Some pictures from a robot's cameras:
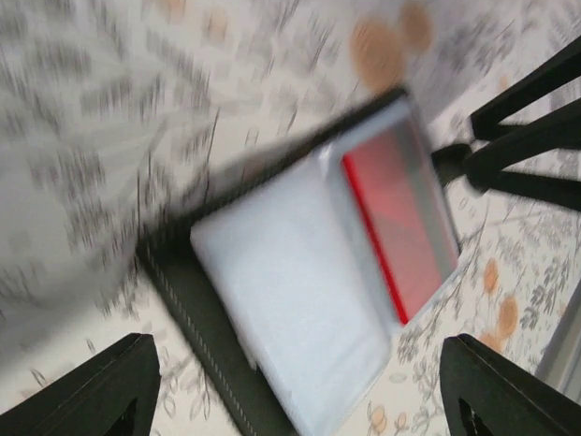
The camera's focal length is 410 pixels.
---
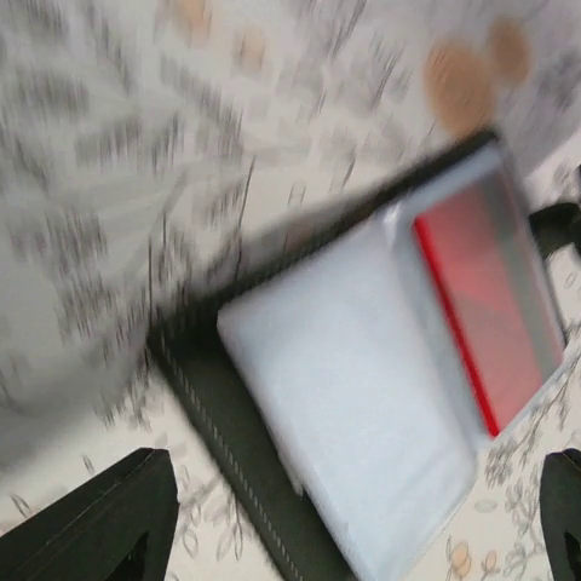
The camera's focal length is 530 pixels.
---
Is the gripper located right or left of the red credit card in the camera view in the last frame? Left
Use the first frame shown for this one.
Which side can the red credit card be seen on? Right
